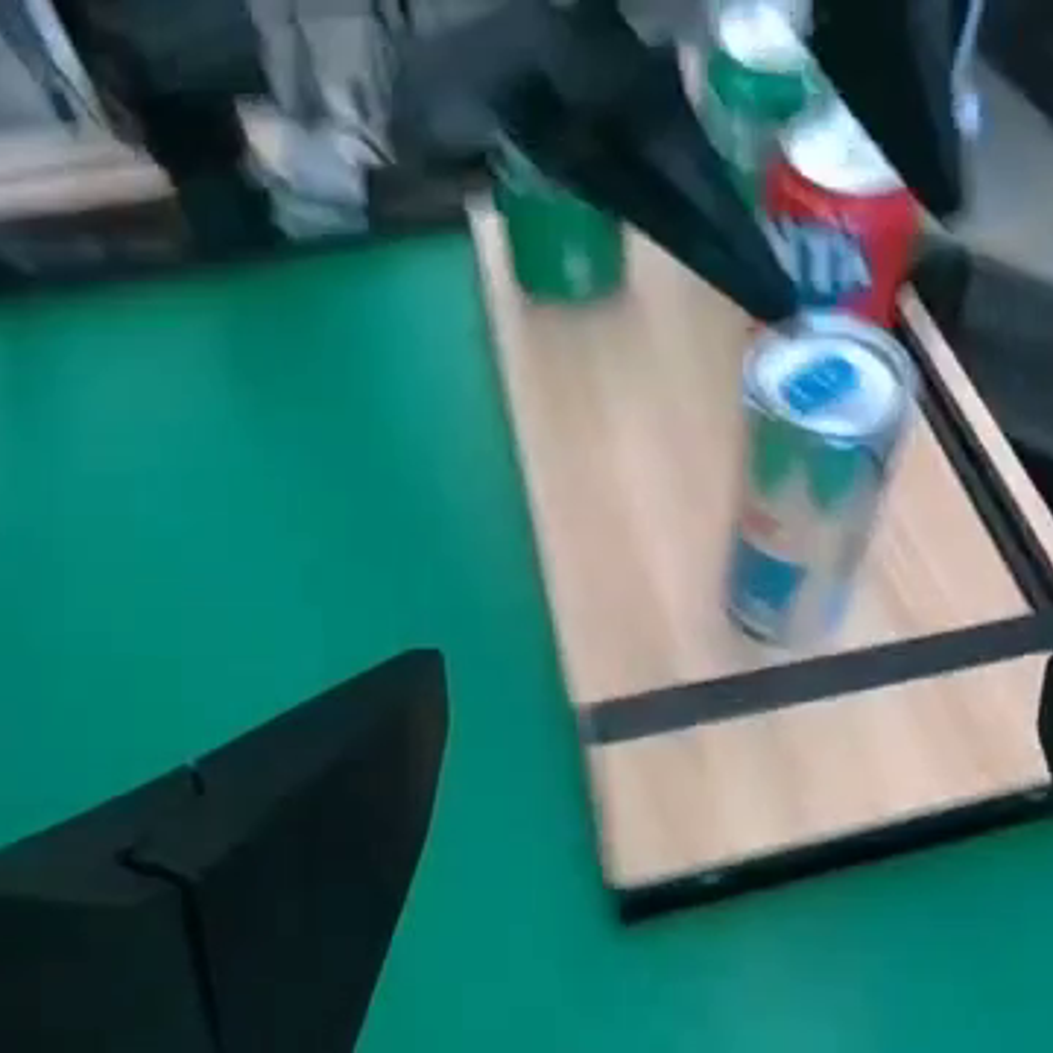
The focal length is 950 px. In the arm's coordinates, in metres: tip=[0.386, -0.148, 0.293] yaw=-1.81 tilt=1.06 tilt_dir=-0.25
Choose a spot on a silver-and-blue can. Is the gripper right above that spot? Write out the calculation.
Silver-and-blue can: at (805, 484)
Spot straight below the gripper: below the picture
Offset right in the picture ≈ 0.037 m
Offset up in the picture ≈ 0.151 m
Picture right, in the arm's axes = (cos(yaw), sin(yaw)) = (cos(-1.81), sin(-1.81)) = (-0.237, -0.972)
Picture up, in the arm's axes = (-sin(yaw), cos(yaw)) = (0.972, -0.237)
Move = offset right × picture right + offset up × picture up = 0.037 × (-0.237, -0.972) + 0.151 × (0.972, -0.237) = (0.138, -0.072) m
New position = tip + move = (0.386, -0.148) + (0.138, -0.072) = (0.524, -0.220) m
Distance to move = √(0.138² + (-0.072)²) = 0.156 m
Lined up (within 0.02 m)? 0.156 ≥ 0.02, so no
